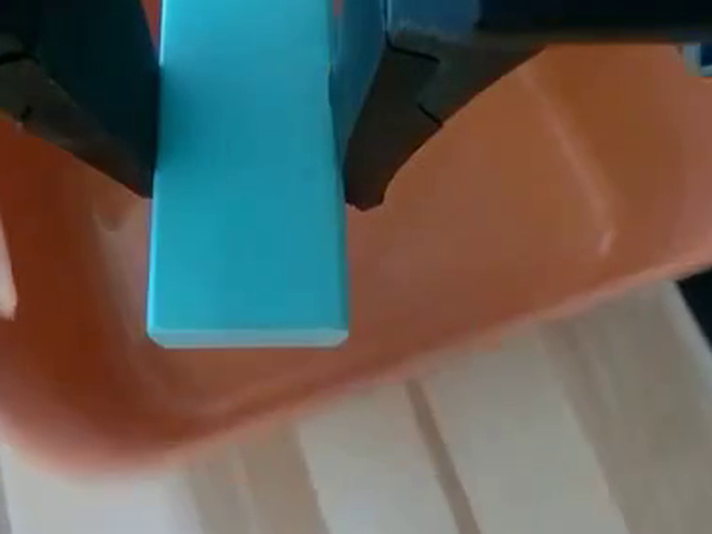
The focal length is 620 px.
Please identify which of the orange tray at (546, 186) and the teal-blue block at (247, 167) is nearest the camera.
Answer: teal-blue block
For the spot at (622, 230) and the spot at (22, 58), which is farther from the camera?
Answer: spot at (622, 230)
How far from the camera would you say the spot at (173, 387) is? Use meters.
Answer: 0.193
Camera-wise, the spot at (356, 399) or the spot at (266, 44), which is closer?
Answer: spot at (266, 44)
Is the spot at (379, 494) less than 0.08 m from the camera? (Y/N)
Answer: N
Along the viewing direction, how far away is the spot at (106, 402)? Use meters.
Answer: 0.174
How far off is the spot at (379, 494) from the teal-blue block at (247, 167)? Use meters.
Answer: 0.130
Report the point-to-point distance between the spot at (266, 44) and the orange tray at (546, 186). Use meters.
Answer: 0.152
